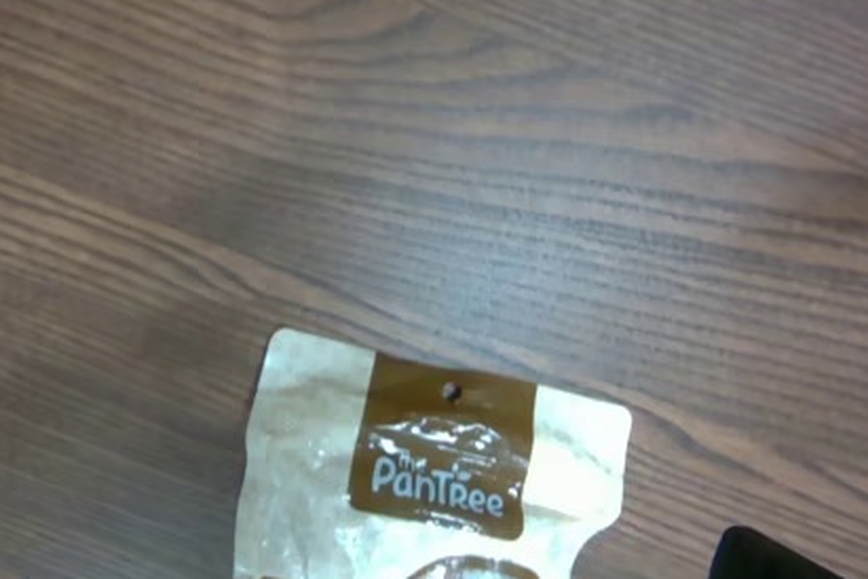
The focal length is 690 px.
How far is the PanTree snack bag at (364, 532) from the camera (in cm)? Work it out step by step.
Actual span ≈ 13.7 cm
Edges: (239, 514), (571, 564)
Apparent span = √((571 − 239)² + (564 − 514)²) = 336 px
Depth = focal length × actual span ÷ apparent span = 690 × 13.7 ÷ 336 = 28.1 cm
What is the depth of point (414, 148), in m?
0.286
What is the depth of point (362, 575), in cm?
26.8
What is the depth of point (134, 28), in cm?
28.4
